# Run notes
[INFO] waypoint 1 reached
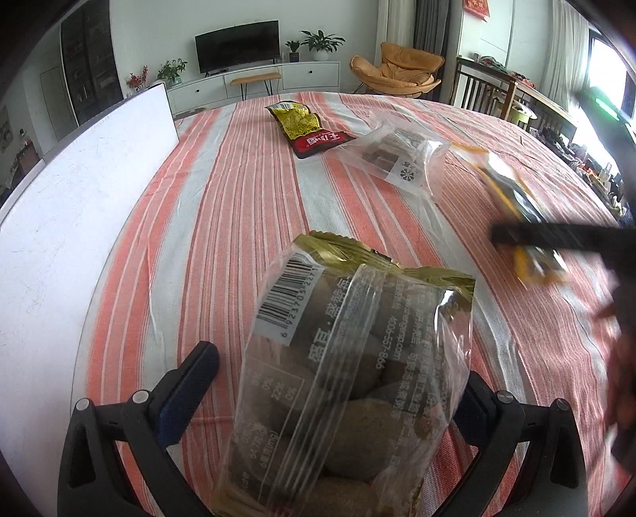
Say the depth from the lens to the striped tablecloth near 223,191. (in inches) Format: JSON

{"result_in": 7.6}

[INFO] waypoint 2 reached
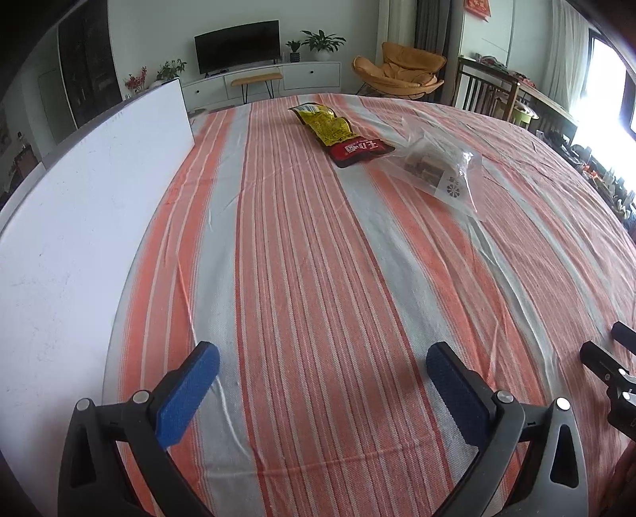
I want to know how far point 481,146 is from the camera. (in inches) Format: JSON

{"result_in": 11.0}

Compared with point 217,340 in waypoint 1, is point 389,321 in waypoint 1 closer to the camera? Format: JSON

{"result": true}

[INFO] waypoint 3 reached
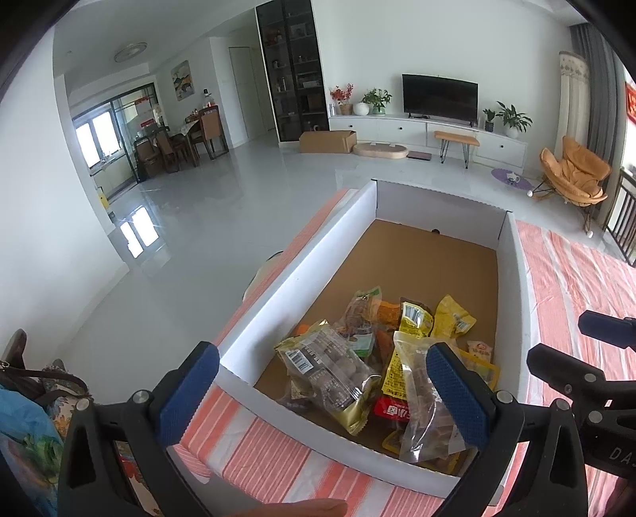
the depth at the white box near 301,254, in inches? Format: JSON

{"result_in": 14.1}

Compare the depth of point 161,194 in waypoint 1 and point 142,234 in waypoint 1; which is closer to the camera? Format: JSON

{"result": "point 142,234 in waypoint 1"}

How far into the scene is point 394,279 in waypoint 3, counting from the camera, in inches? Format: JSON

{"result_in": 15.9}

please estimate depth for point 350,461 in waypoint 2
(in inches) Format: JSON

{"result_in": 3.3}

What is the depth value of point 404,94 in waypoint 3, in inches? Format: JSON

{"result_in": 83.1}

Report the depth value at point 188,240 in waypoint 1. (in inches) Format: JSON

{"result_in": 6.2}

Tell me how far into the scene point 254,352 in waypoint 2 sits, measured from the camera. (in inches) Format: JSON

{"result_in": 4.5}

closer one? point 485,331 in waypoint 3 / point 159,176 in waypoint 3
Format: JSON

{"result": "point 485,331 in waypoint 3"}

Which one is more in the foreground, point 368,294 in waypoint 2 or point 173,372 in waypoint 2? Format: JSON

{"result": "point 173,372 in waypoint 2"}

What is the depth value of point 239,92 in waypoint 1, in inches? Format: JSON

{"result_in": 74.5}

